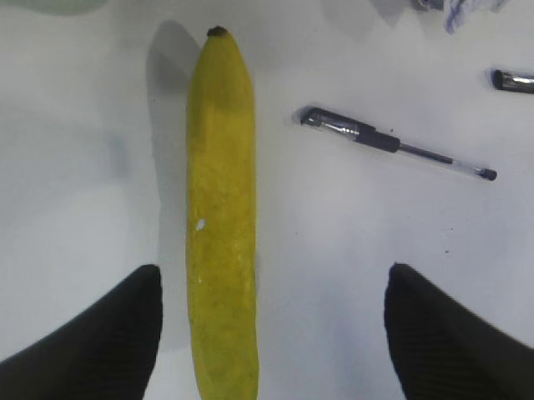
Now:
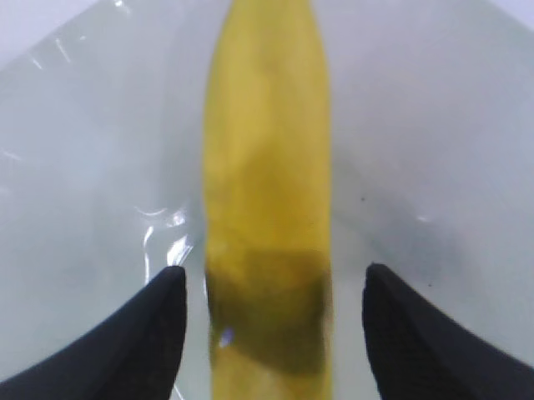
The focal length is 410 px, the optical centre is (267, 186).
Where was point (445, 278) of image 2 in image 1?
out of view
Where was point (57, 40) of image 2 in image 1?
out of view
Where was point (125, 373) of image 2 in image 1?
on the gripper
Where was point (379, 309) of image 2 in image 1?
on the gripper
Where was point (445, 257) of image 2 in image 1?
out of view
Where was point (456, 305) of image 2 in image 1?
out of view
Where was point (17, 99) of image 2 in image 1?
out of view
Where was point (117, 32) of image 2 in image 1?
out of view
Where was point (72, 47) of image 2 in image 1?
out of view
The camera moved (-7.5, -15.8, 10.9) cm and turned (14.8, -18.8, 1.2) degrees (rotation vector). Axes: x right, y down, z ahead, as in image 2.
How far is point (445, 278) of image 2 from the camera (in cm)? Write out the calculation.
In image 1: out of view, so can't triangulate
Depth: about 14.6 cm
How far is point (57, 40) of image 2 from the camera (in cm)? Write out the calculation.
In image 1: out of view, so can't triangulate
Depth: about 17.0 cm
